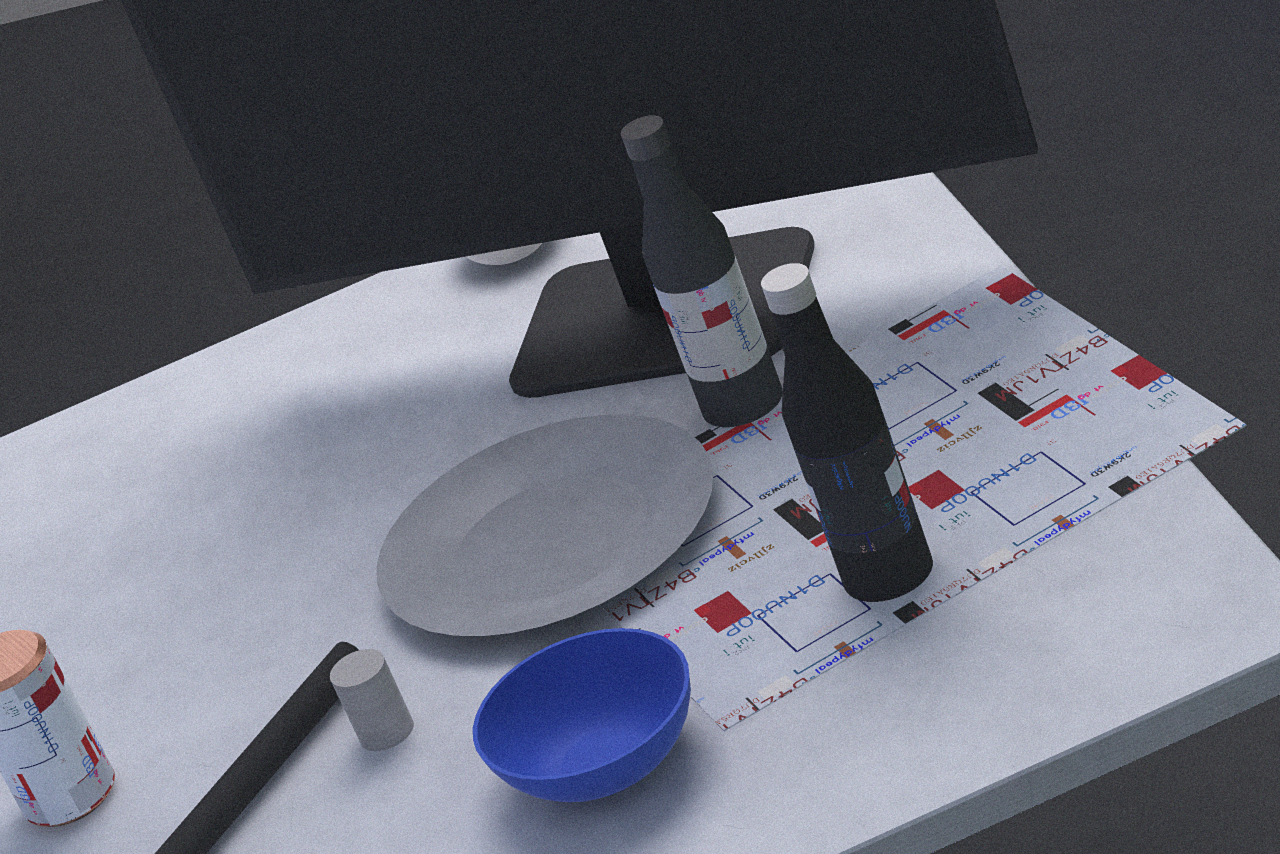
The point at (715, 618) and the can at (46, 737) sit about 0.44 meters from each other.
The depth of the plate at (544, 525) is 2.29 meters.
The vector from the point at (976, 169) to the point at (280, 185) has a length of 1.69 meters.
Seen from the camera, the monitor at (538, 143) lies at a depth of 2.41 meters.
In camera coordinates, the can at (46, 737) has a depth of 2.15 meters.
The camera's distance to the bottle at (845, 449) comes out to 2.04 meters.
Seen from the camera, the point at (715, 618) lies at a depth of 2.14 meters.
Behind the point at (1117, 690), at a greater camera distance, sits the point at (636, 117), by 0.42 meters.
